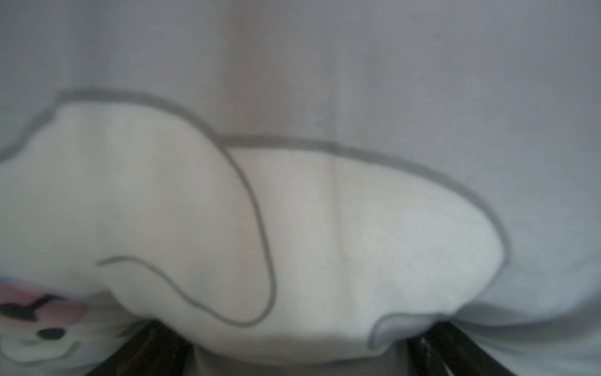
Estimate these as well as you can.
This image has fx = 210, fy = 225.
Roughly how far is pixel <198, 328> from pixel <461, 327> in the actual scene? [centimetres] 9
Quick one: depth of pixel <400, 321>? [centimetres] 7
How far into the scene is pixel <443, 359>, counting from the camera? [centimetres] 7
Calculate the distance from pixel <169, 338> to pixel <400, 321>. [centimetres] 8
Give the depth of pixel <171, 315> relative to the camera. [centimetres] 7
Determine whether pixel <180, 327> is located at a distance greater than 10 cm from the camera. no
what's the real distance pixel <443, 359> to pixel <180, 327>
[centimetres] 9
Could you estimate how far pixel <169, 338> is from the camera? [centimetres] 8
